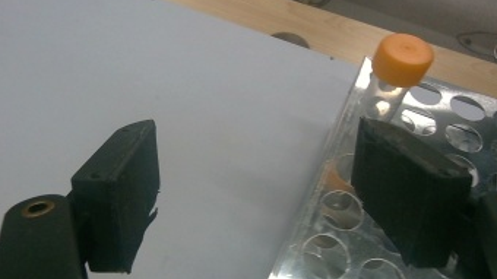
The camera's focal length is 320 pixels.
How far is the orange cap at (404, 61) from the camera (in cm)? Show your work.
Actual span ≈ 2.0 cm
Opposite edges: (377, 48), (425, 72)
Apparent span = sqrt((425 - 377)^2 + (72 - 48)^2) = 54 px
Depth = focal length * actual span / apparent span = 320 * 2.0 / 54 = 11.9 cm
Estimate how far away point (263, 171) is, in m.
0.235
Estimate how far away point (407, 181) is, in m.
0.078
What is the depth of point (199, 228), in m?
0.210
